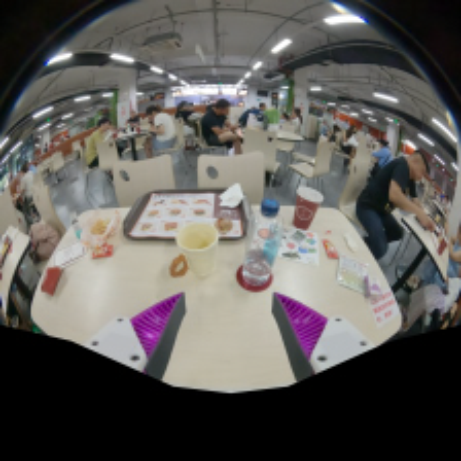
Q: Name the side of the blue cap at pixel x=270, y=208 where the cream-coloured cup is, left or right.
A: Left.
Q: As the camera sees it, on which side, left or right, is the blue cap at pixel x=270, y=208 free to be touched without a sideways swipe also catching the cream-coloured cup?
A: Right.
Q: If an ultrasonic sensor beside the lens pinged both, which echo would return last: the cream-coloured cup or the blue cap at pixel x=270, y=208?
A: The cream-coloured cup.
